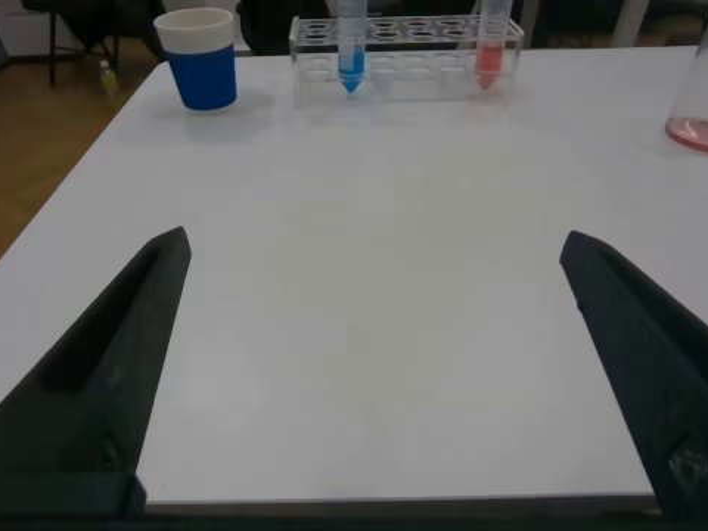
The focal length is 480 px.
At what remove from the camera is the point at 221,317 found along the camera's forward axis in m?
0.294

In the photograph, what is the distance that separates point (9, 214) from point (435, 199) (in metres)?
1.751

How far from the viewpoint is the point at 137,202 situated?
38.5cm

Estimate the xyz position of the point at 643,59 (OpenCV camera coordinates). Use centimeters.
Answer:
(36.9, -26.2, 61.2)

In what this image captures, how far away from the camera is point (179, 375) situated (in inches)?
10.34

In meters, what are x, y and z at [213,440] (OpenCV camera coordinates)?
(-0.070, 0.087, 0.235)

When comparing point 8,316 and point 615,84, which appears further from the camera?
point 615,84

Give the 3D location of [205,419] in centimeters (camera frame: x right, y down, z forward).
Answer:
(-7.7, 7.9, 24.3)

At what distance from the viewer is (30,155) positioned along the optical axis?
1902 millimetres

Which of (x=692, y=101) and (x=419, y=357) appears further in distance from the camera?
(x=692, y=101)

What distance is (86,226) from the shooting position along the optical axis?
1.187 ft

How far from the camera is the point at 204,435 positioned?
237mm

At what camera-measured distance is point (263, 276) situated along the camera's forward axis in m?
0.321

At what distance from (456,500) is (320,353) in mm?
104

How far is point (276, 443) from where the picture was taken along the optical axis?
23.4cm

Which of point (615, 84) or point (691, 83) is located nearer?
point (691, 83)

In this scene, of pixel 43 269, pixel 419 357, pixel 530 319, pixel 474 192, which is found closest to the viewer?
pixel 419 357

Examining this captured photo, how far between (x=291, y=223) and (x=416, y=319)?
129mm

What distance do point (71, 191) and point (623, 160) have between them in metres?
0.486

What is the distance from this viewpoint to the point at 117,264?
0.330 m

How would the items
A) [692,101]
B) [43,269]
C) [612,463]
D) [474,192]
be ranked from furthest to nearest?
[692,101] > [474,192] > [43,269] > [612,463]

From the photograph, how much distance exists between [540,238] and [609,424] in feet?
0.483

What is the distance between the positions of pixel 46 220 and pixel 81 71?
2.764 m
